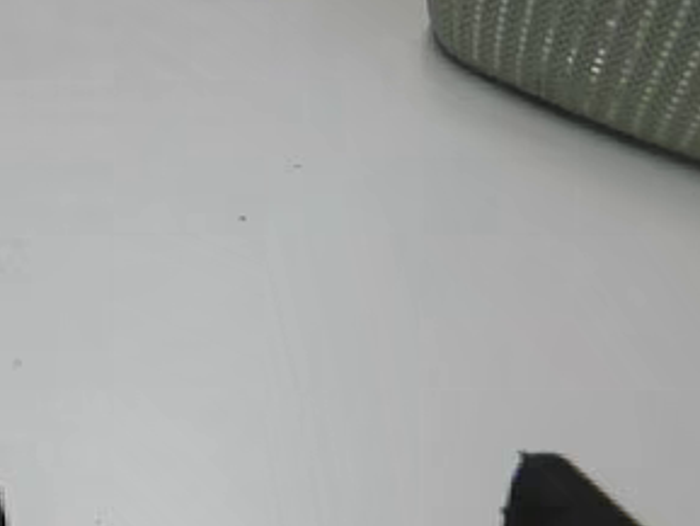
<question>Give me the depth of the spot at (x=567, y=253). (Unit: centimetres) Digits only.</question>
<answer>45</answer>
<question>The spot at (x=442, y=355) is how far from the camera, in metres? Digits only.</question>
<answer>0.41</answer>
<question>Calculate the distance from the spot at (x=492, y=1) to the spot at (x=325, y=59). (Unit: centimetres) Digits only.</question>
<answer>8</answer>
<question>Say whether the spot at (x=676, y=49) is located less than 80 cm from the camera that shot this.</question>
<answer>yes</answer>
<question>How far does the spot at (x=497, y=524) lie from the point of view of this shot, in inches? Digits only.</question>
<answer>15</answer>
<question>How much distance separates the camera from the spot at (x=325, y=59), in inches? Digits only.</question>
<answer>20</answer>
